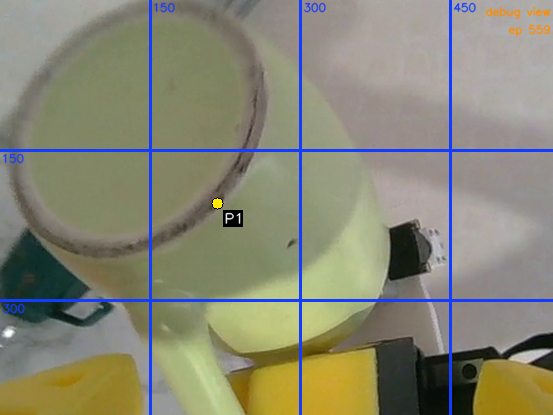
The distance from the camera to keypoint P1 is 8.8 cm.
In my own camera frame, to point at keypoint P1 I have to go up.
